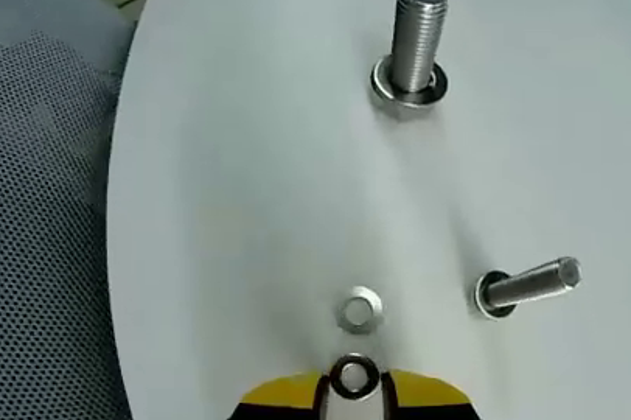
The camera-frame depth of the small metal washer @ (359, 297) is 131 millimetres.
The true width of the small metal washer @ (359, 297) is 17 millimetres.
